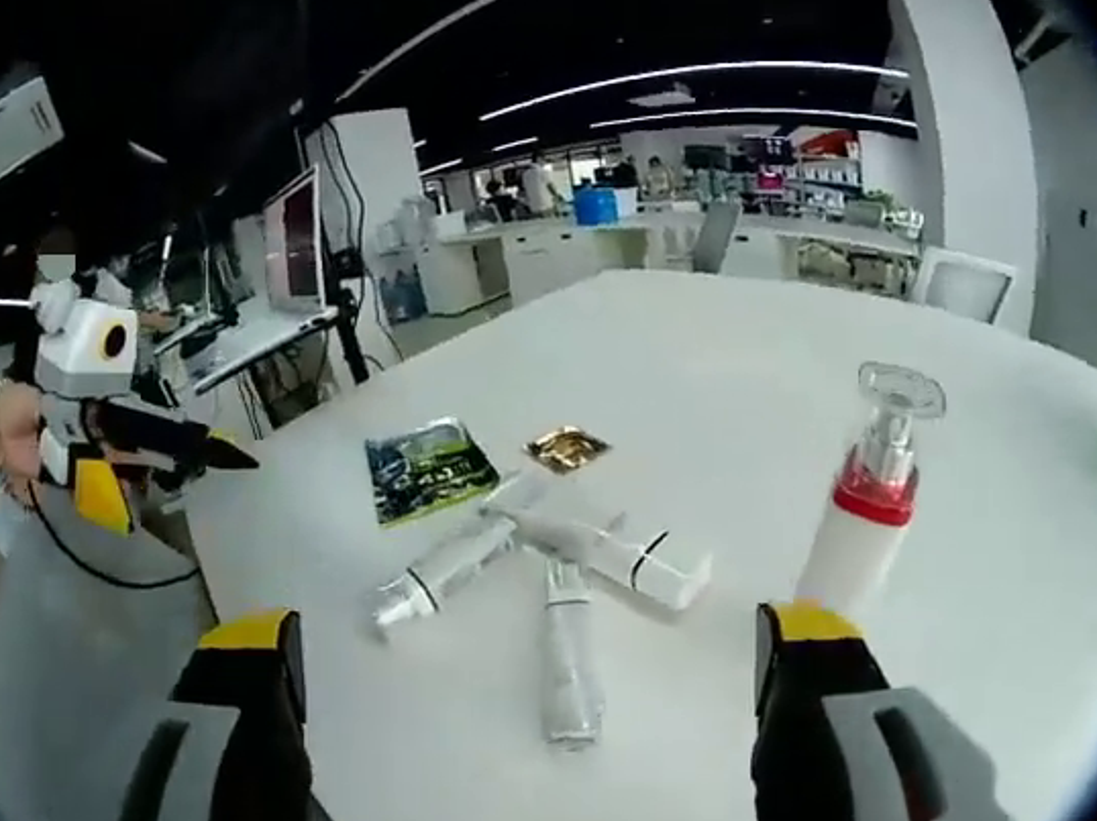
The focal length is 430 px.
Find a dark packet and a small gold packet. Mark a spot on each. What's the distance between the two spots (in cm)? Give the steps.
Dark packet: at (427, 471), depth ≈ 41.0 cm
Small gold packet: at (567, 447), depth ≈ 41.2 cm
Difference in the image plane ≈ 13.9 cm
Depth difference = 41.2 - 41.0 = 0.2 cm
Straight-line distance = sqrt(difference in the image plane^2 + depth difference^2) = sqrt(13.9^2 + 0.2^2) = 13.9 cm
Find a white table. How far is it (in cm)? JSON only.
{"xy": [737, 373], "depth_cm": 48.9}
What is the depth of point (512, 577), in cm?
28.3
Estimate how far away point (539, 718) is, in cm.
18.9
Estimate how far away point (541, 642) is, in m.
0.23
